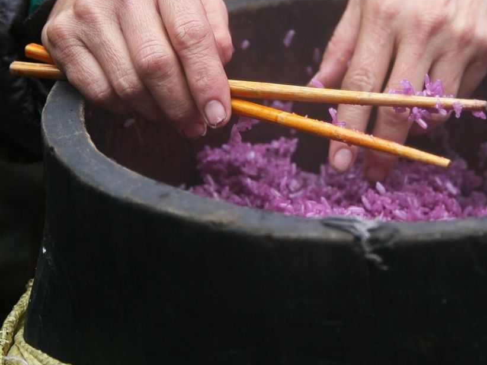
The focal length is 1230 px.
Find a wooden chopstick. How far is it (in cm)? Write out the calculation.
Pixel: (313, 92)
Edge pixels: (25, 50), (485, 109)
Span in the image = √((485 − 25)² + (109 − 50)²) = 464 px
True span ≈ 24.6 cm
Distance from the camera = focal length × true span ÷ span in the image = 1230 × 24.6 ÷ 464 = 65.2 cm
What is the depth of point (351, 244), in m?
0.50
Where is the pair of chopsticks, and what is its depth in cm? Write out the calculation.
Pixel: (295, 119)
Edge pixels: (13, 64), (484, 109)
Span in the image = √((484 − 13)² + (109 − 64)²) = 473 px
True span ≈ 24.9 cm
Distance from the camera = focal length × true span ÷ span in the image = 1230 × 24.9 ÷ 473 = 64.8 cm
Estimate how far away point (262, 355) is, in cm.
52.0
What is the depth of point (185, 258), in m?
0.52
